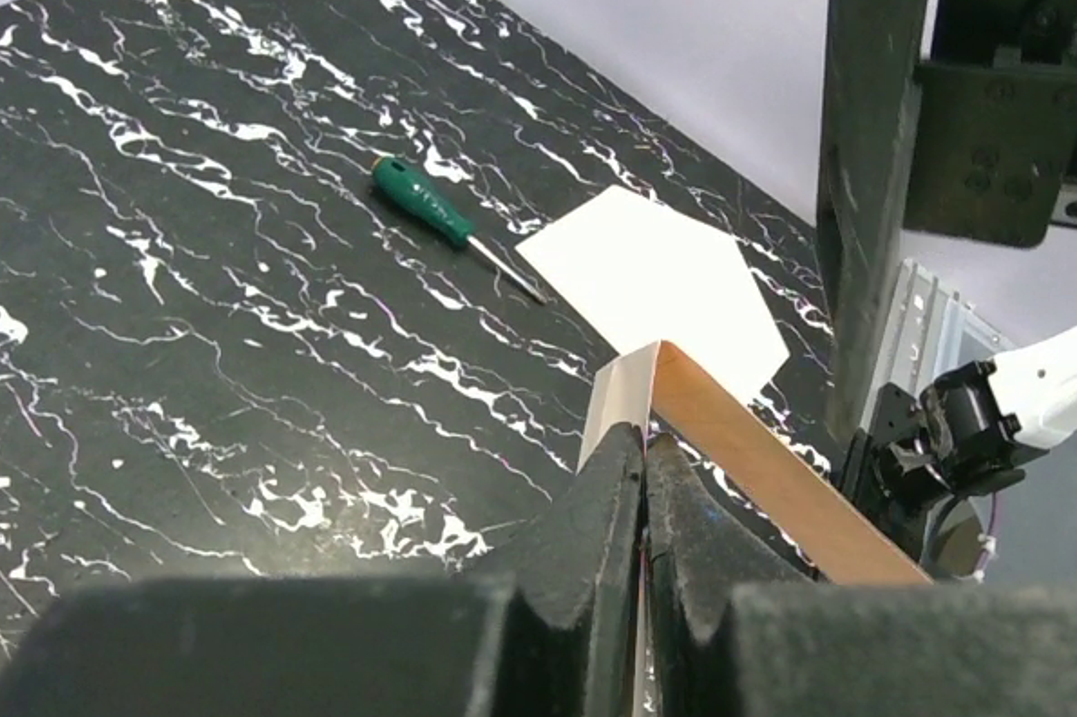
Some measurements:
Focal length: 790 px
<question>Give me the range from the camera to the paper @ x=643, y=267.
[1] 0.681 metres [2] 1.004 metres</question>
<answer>[1] 0.681 metres</answer>
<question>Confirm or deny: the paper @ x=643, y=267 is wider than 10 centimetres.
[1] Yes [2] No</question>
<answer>[1] Yes</answer>
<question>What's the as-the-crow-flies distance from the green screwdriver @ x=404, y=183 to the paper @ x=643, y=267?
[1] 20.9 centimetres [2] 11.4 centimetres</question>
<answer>[1] 20.9 centimetres</answer>
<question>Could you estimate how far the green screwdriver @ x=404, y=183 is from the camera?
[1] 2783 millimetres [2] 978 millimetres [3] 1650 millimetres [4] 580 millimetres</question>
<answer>[4] 580 millimetres</answer>
